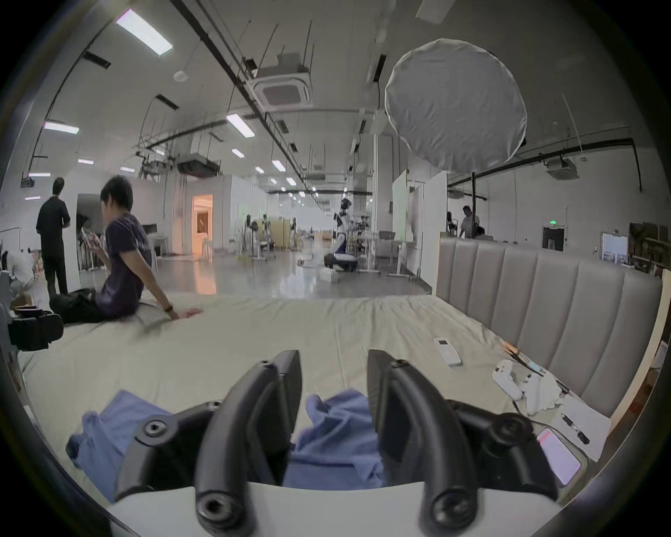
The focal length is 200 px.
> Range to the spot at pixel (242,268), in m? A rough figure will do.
4.41 meters.
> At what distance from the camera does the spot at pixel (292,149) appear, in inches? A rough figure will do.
260 inches.
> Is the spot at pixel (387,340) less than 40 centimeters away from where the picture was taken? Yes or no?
No.
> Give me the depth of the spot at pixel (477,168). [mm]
893 millimeters.
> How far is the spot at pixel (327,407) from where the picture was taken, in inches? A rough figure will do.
14 inches.
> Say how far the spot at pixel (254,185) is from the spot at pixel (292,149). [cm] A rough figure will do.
199 centimeters.
